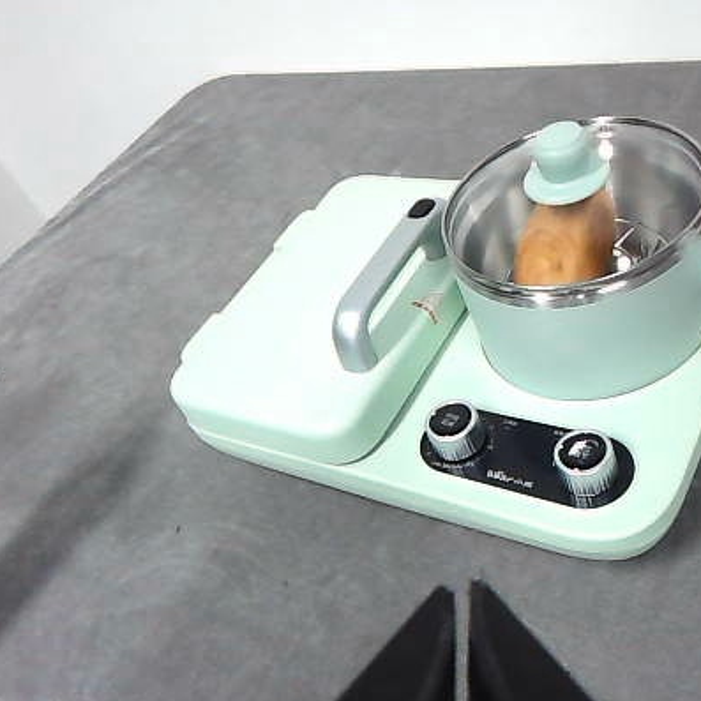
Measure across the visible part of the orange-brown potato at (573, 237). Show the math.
Real size ≈ 5.4 cm
Edge pixels: (521, 237), (613, 237)
Apparent size = 613 - 521 = 92 px
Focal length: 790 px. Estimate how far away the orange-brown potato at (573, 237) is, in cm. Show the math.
Distance = focal length × real size / apparent size = 790 × 5.4 / 92 = 46.4 cm
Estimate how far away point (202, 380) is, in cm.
54.3
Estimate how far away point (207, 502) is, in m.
0.589
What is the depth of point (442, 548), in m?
0.510
